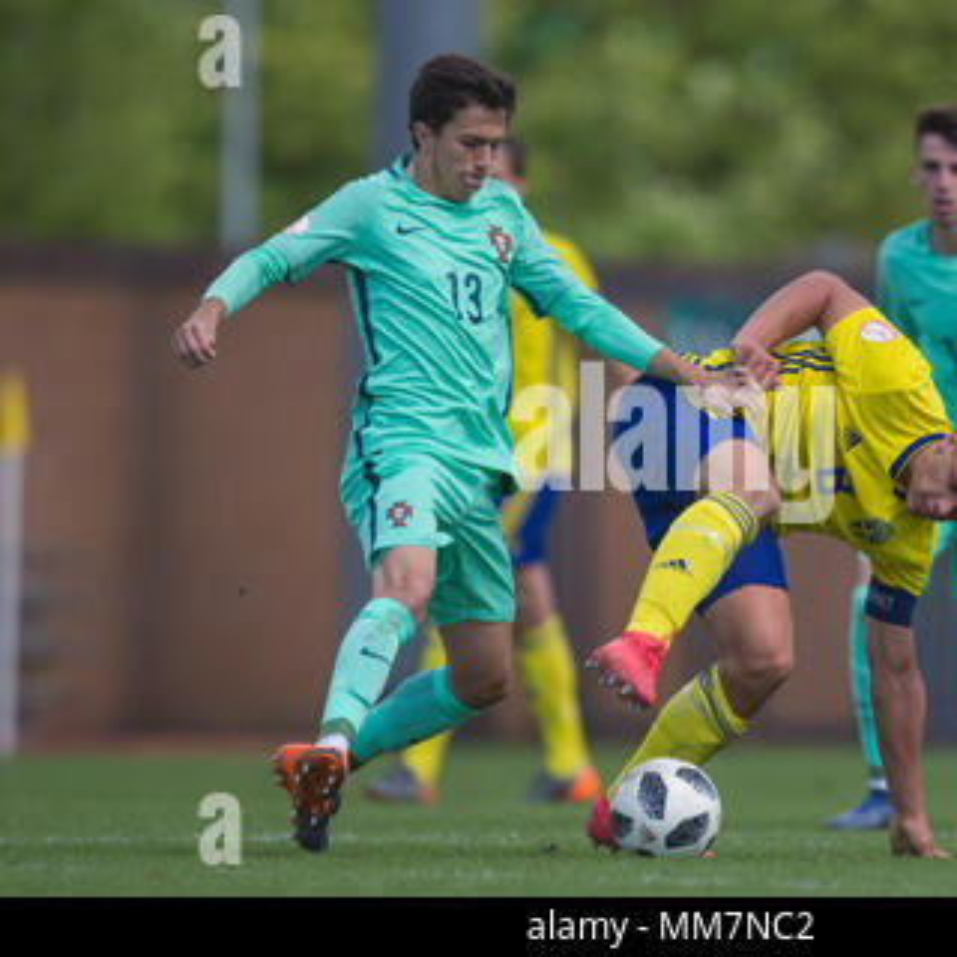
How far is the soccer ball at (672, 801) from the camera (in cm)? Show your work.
Endpoints: (609, 808), (722, 808)
Actual span ~ 31.8 cm
Apparent span = 722 - 609 = 113 px
Focal length ~ 4970 px
Distance from the camera = focal length * actual span / apparent span = 4970 * 31.8 / 113 = 1398.6 cm
